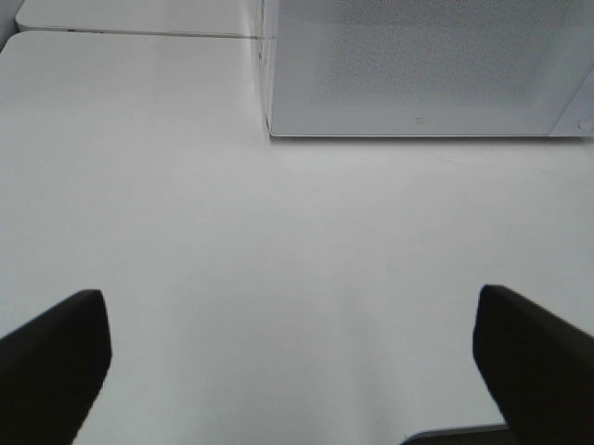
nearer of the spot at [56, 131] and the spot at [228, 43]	the spot at [56, 131]
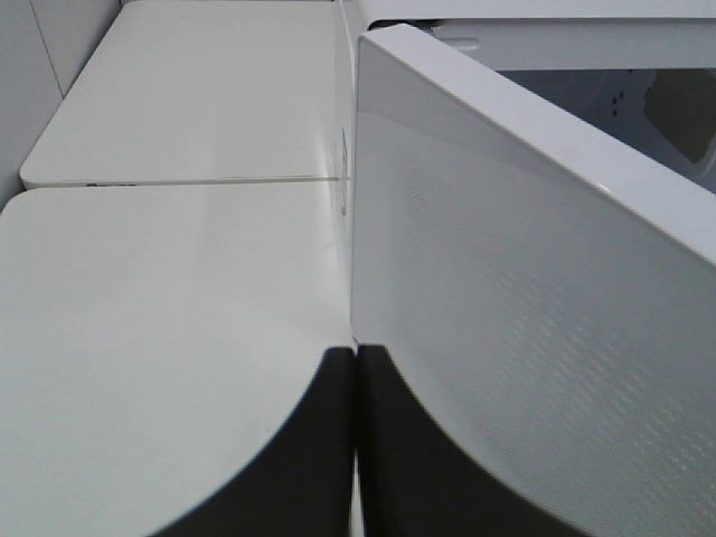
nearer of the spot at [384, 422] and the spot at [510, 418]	the spot at [384, 422]
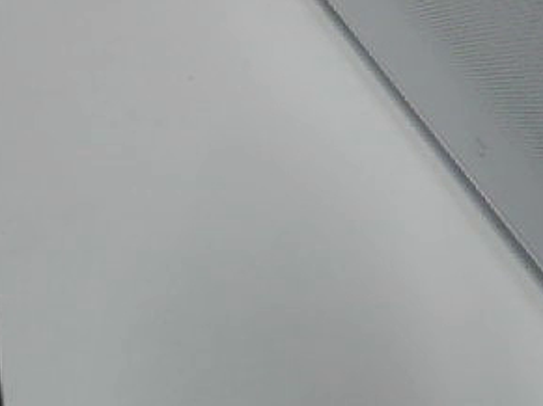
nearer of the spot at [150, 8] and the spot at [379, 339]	the spot at [379, 339]
